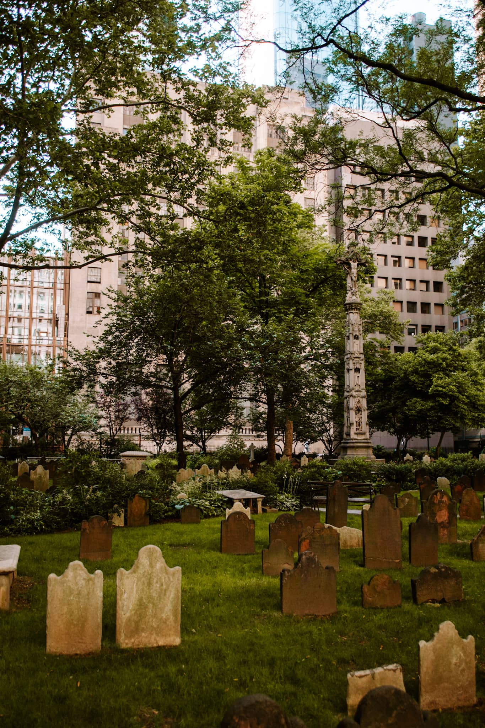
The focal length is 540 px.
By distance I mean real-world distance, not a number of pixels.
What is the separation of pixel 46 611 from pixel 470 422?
3097 cm

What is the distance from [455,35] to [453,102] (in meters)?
1.43

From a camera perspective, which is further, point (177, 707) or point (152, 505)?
point (152, 505)

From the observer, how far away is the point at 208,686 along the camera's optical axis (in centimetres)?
450

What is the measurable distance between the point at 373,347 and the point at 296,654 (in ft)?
90.8

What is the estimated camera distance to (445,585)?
6562 mm

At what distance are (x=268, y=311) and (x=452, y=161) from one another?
33.4ft

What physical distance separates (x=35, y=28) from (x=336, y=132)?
6321mm

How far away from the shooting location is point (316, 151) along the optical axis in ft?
39.0

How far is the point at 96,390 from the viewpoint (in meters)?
33.9

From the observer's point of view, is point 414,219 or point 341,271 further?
point 341,271

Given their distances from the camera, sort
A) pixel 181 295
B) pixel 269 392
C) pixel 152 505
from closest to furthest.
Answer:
1. pixel 152 505
2. pixel 181 295
3. pixel 269 392

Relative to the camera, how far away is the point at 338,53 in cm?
1079

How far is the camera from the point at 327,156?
1211 centimetres

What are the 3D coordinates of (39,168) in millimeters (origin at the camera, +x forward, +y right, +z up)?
(10594, -3983, 3840)

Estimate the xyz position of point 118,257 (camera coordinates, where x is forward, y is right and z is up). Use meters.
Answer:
(43.53, -10.03, 8.61)

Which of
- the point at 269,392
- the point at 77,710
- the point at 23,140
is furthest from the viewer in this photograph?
the point at 269,392

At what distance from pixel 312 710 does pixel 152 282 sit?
17.3m

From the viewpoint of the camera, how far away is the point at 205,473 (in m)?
18.6

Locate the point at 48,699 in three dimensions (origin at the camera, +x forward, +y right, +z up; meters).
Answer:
(4.22, -1.52, -2.62)

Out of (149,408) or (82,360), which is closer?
(82,360)

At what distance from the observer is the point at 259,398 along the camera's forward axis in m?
23.3

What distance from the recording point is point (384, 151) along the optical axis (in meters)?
12.7
